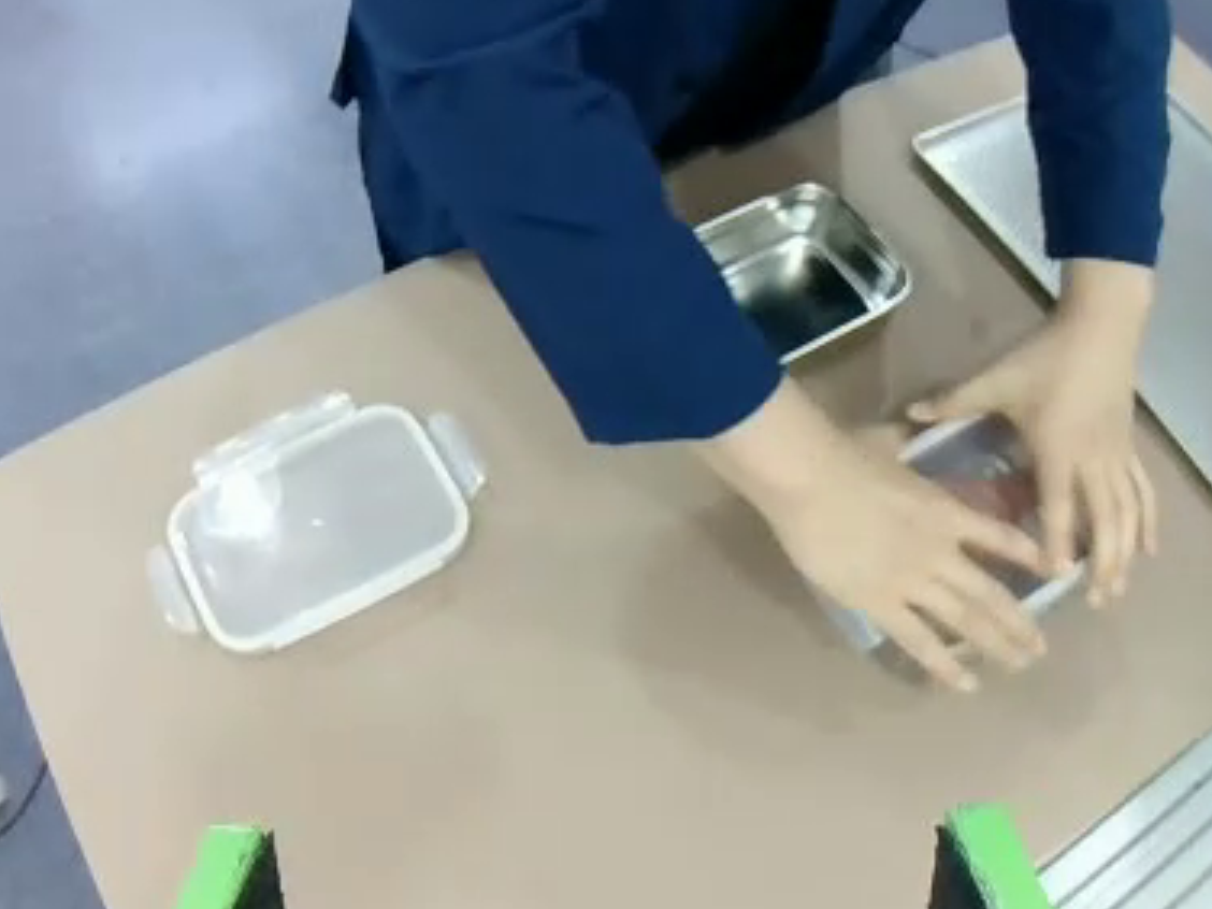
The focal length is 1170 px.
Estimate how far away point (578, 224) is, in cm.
56.5
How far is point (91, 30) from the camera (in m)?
2.25
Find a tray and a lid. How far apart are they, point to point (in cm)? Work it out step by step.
Tray: at (813, 278), depth ≈ 86.8 cm
Lid: at (327, 507), depth ≈ 76.3 cm
Difference in the image plane ≈ 38.5 cm
Depth difference = 86.8 - 76.3 = 10.5 cm
Straight-line distance = √(difference in the image plane² + depth difference²) = √(38.5² + 10.5²) = 39.9 cm
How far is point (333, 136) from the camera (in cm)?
211.1
